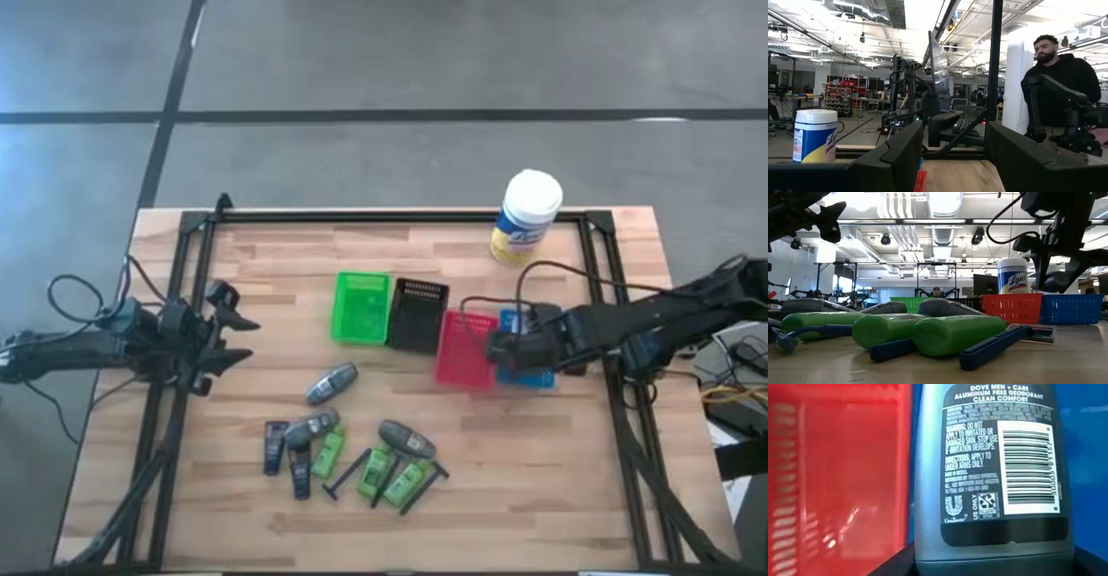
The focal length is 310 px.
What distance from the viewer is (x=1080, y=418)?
0.17m

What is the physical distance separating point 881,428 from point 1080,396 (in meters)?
0.12

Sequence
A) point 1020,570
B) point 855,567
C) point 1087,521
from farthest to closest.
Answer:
point 855,567 → point 1087,521 → point 1020,570

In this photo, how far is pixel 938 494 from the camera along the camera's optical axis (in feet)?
0.26

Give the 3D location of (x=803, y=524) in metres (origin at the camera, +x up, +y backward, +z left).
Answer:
(-0.030, -0.215, 0.091)

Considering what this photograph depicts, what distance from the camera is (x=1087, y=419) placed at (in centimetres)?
16.5

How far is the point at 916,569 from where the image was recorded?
0.275ft

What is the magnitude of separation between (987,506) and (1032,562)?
1.8cm

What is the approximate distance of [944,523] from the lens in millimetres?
77

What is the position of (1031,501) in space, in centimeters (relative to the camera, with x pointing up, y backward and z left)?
(-0.5, -7.4, -2.3)

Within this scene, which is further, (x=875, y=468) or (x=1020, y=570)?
(x=875, y=468)

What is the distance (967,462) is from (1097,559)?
49 millimetres

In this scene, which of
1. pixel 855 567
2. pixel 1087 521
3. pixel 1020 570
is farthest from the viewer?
pixel 855 567

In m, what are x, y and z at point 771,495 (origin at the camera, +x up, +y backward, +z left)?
(-0.010, -0.211, 0.109)

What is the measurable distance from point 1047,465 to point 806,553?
0.19m

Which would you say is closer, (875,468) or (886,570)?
(886,570)

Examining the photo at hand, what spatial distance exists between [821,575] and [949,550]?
0.549ft

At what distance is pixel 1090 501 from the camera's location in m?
0.17

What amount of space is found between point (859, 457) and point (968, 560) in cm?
14.3

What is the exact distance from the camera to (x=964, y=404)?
0.267 ft

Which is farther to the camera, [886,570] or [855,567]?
[855,567]

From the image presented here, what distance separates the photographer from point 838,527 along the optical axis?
0.21 m

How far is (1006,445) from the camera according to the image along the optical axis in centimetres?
7.7
